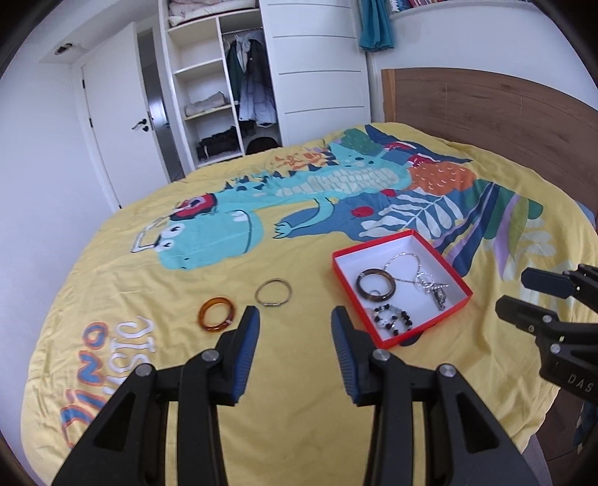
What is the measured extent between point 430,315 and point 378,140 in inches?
35.59

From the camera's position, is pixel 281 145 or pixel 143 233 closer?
pixel 143 233

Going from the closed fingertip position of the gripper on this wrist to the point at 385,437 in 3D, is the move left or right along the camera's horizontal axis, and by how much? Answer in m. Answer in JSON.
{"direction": "right", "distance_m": 0.023}

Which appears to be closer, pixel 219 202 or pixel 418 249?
pixel 418 249

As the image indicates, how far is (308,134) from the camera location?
1.498 meters

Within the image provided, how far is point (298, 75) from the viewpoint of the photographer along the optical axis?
1.221 metres

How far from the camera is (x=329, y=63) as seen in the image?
1204 mm

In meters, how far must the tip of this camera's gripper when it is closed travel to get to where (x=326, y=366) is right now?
0.225

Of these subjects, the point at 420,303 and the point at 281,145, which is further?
the point at 281,145

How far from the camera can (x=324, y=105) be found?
1.396 m

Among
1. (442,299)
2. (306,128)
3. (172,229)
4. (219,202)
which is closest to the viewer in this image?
(442,299)

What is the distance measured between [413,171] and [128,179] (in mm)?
2223

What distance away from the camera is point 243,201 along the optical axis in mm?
754

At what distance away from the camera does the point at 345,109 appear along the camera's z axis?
1.447 metres

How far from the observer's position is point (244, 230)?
0.616 m

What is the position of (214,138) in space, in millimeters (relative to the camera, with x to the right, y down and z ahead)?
(-608, -848, 1488)

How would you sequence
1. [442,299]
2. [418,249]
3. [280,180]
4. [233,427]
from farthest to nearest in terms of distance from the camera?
[280,180], [418,249], [442,299], [233,427]

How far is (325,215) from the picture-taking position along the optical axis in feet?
2.012

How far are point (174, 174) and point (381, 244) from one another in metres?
1.881

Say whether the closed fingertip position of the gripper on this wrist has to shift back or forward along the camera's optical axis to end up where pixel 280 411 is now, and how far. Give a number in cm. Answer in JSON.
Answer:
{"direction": "forward", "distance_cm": 12.9}

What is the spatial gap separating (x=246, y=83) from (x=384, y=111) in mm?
984

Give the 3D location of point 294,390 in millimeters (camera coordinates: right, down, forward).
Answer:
(-2, 196, 284)

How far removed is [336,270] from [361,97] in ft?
5.320

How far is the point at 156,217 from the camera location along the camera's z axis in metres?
0.815

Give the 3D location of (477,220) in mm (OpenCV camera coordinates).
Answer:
(489, -85, 470)

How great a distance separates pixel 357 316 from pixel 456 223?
38.7 centimetres

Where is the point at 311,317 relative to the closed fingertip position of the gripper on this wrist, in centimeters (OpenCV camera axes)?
(2.8, 7.7, 25.0)
